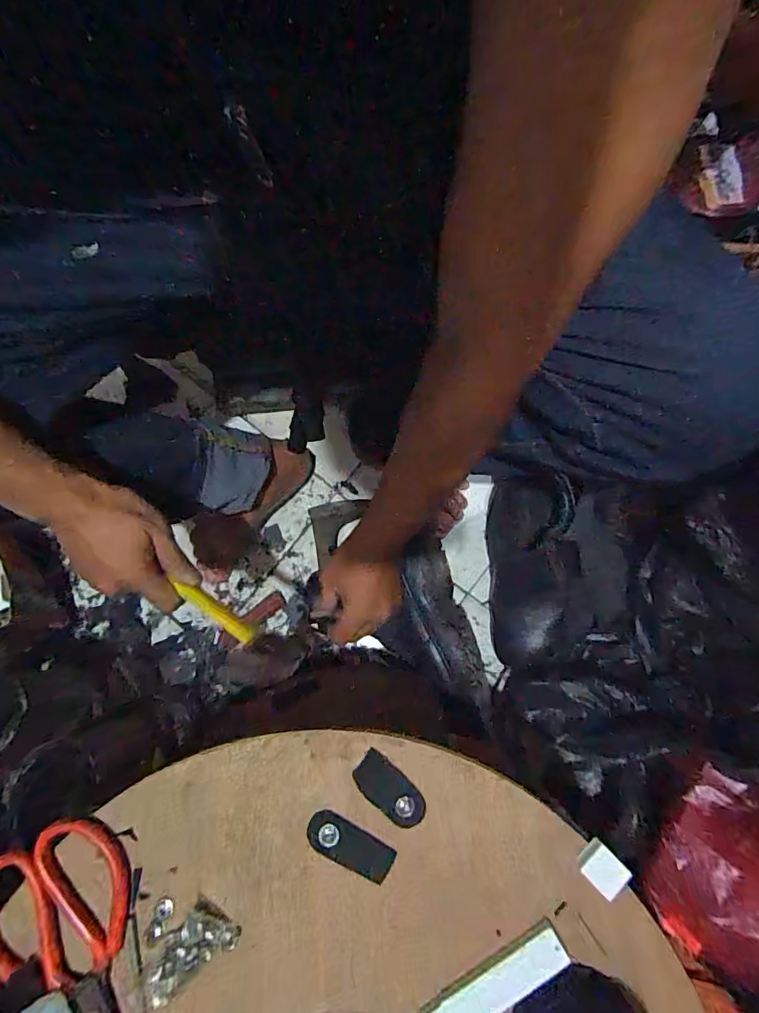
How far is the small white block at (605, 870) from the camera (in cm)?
32.1
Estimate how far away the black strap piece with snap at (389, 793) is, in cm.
33.6
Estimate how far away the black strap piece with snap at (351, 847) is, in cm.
32.9
